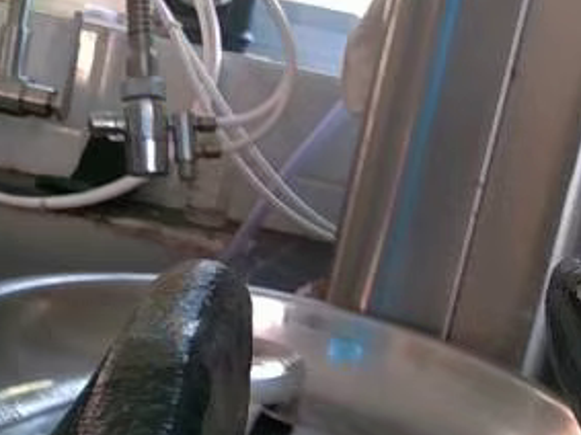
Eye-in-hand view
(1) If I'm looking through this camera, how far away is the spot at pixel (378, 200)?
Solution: 13.1 in.
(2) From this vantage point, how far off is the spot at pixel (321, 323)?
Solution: 12.1 in.
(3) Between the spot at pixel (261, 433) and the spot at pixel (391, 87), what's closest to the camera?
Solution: The spot at pixel (261, 433).
